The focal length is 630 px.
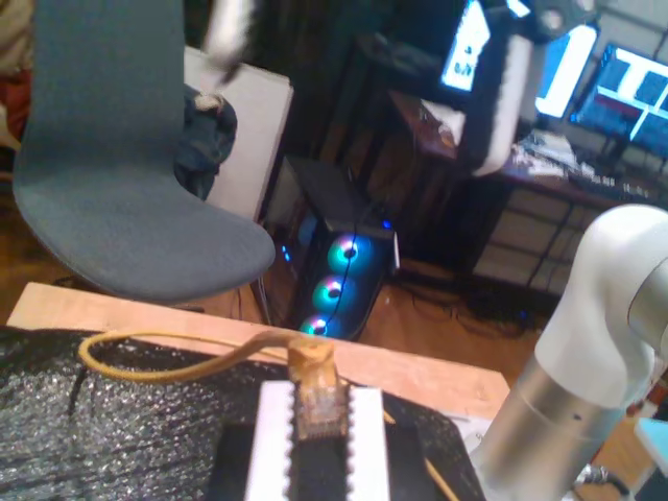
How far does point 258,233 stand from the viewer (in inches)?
59.33

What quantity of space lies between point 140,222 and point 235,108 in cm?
72.3

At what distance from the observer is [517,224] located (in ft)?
9.03

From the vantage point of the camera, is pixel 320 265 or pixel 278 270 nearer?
pixel 320 265

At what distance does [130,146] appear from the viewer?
138.5 cm

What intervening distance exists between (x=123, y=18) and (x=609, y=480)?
111.0cm

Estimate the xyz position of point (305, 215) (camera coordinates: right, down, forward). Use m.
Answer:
(-0.082, -0.110, 1.746)

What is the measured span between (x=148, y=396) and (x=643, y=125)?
187.3cm

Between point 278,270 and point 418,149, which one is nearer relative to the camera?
point 418,149

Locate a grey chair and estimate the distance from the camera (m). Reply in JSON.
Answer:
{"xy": [124, 189], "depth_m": 1.458}

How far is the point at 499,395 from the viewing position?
0.86m

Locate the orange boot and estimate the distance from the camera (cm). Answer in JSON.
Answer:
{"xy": [310, 361], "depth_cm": 13.5}

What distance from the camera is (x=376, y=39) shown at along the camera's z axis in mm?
2273

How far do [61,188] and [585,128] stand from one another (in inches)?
59.86

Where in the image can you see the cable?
(157,376)

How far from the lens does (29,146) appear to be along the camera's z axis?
118.8 centimetres

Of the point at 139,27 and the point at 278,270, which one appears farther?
the point at 278,270

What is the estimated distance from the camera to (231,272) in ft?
4.38

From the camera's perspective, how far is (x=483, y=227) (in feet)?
8.98

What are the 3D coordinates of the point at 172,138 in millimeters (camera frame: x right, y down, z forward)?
(-375, -270, 1476)
